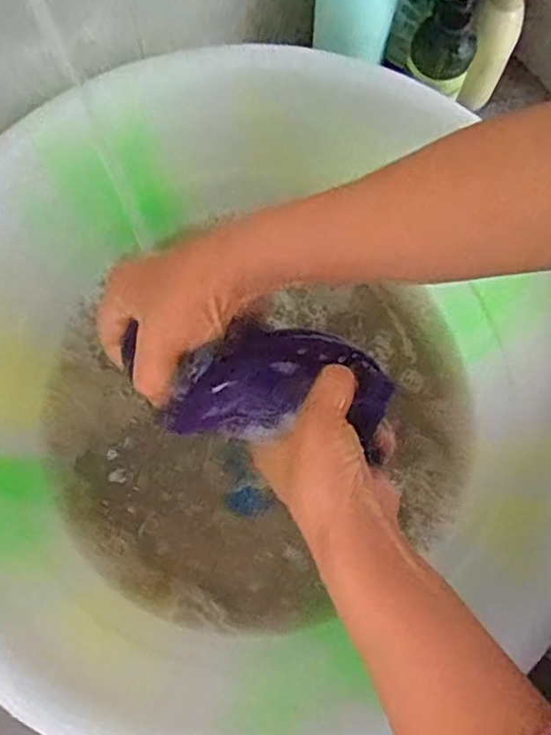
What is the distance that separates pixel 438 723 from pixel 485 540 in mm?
264

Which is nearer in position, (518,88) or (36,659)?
(36,659)

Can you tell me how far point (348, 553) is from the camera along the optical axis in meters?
0.301

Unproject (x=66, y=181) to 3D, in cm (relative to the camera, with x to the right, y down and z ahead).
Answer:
(-17.8, -15.5, 54.4)

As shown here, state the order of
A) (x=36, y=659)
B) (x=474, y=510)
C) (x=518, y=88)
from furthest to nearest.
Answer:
(x=518, y=88)
(x=474, y=510)
(x=36, y=659)

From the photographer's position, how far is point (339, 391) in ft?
1.125

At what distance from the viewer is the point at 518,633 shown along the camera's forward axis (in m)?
0.431

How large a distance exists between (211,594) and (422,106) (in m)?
0.453

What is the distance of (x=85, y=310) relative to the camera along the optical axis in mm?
618

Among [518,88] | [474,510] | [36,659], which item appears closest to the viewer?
[36,659]

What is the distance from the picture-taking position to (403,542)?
1.028 ft

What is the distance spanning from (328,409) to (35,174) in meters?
0.340

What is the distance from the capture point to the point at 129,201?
0.591m

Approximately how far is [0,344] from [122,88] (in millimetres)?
237

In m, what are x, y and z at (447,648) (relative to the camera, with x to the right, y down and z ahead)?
(0.077, 0.128, 0.273)

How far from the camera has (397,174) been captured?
0.308 meters

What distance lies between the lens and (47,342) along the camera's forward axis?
1.945 feet

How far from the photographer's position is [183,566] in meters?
0.565

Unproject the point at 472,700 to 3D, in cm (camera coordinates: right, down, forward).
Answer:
(8.3, 14.2, 25.6)

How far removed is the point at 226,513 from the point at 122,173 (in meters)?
0.324

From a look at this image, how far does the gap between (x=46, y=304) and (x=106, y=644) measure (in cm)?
30.5
